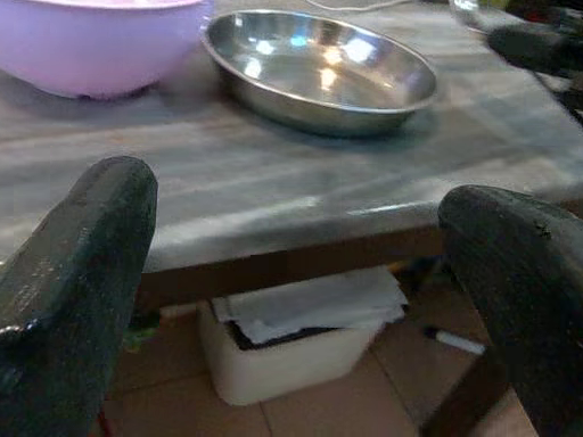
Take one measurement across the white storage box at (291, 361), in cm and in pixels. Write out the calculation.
Actual span ≈ 29.5 cm
Edge pixels: (206, 352), (352, 368)
Span in pixels = √((352 − 206)² + (368 − 352)²) = 147 px
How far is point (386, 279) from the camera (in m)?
0.83
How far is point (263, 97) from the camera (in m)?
0.25
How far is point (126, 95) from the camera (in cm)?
25.7
